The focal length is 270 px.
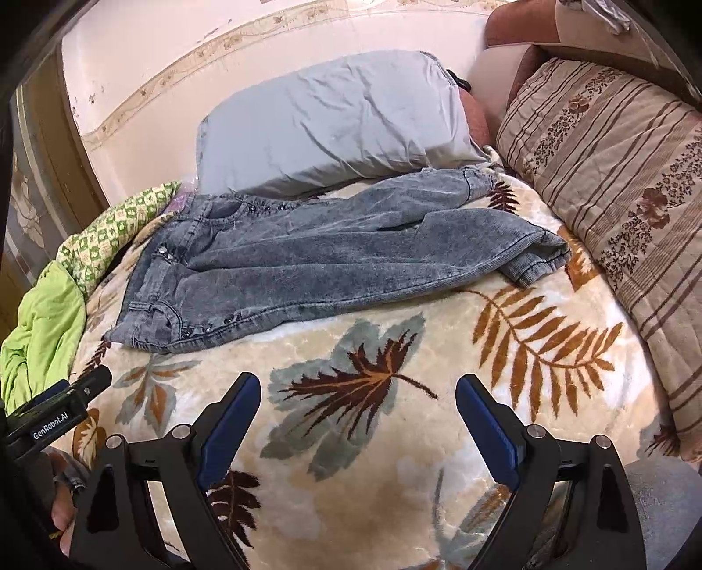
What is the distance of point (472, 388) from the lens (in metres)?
0.096

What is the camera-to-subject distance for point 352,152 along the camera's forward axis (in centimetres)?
46.2

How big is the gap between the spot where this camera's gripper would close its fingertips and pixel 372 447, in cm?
8.2

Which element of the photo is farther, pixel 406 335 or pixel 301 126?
pixel 301 126

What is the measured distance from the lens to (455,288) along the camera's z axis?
0.260 meters

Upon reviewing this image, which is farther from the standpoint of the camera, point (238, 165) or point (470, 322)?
point (238, 165)

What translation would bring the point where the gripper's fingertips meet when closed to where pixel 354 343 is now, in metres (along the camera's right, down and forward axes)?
(-0.001, 0.003, 0.112)

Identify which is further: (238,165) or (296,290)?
(238,165)

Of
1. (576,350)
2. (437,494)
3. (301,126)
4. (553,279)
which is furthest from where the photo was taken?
(301,126)

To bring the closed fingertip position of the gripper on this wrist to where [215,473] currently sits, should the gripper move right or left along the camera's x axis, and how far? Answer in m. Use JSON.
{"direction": "left", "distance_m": 0.044}

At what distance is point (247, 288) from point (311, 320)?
0.093 m

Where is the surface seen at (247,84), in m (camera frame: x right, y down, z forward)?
(-0.360, -0.727, 0.636)

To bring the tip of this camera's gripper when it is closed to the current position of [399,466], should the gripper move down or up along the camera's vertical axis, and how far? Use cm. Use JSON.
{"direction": "down", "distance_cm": 7.8}

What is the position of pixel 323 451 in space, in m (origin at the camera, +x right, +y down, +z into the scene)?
(-0.023, 0.112, 0.176)

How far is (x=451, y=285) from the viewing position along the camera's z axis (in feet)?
0.796

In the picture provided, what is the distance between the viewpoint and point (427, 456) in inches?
6.24

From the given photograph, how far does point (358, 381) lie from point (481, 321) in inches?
4.81

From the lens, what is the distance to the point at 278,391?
0.722 ft

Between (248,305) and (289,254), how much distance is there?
0.277 ft

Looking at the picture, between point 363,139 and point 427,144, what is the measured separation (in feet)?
0.403

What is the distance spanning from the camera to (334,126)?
46.1cm

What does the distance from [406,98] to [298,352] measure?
21.17 inches

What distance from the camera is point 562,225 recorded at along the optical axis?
0.302 metres

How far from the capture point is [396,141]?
1.475 feet

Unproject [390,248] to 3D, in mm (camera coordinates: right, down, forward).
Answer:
(42, -60, 309)

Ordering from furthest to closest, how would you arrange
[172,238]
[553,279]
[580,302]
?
[172,238] > [553,279] > [580,302]

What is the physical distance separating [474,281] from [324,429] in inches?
7.94
